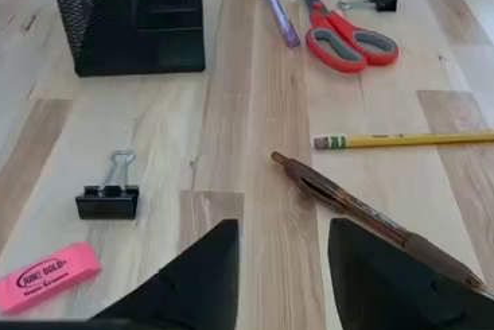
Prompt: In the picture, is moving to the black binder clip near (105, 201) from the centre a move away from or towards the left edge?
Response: towards

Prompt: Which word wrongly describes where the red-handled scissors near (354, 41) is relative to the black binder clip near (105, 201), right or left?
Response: left

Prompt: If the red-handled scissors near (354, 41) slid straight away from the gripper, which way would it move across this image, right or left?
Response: right

